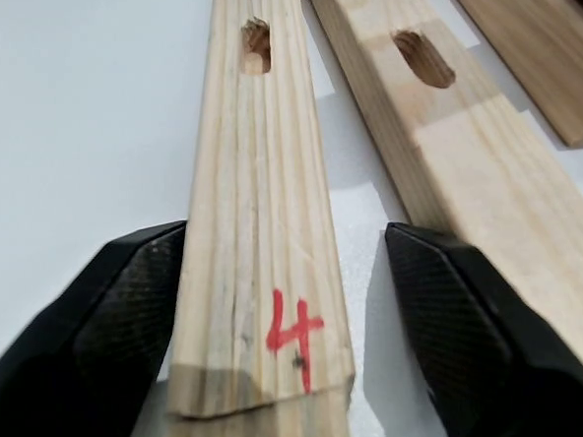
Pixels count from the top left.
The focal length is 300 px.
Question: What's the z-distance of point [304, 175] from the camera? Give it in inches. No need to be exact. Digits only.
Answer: 3

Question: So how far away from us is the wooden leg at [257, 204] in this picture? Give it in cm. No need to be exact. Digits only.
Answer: 8

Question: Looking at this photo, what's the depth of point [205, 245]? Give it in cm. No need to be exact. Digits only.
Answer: 7

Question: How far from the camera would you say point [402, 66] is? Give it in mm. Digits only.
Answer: 110

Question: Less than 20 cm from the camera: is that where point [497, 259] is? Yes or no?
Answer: yes

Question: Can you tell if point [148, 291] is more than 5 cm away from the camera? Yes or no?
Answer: yes

